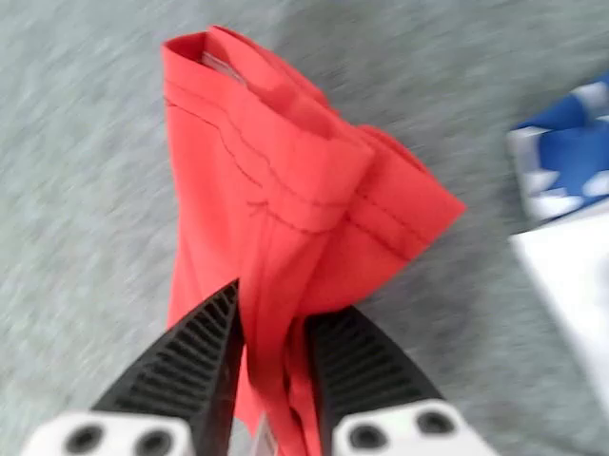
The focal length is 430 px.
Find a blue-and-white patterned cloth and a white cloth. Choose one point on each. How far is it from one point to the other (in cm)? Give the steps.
Blue-and-white patterned cloth: pixel (566, 153), depth: about 17.3 cm
White cloth: pixel (571, 275), depth: about 16.8 cm
Offset across the image: about 4.8 cm
Depth offset = 17.3 - 16.8 = 0.5 cm
Straight-line distance = sqrt(offset across the image^2 + depth offset^2) = sqrt(4.8^2 + 0.5^2) = 4.8 cm
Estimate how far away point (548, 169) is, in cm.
17.7
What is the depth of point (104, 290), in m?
0.266
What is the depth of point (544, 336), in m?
0.197
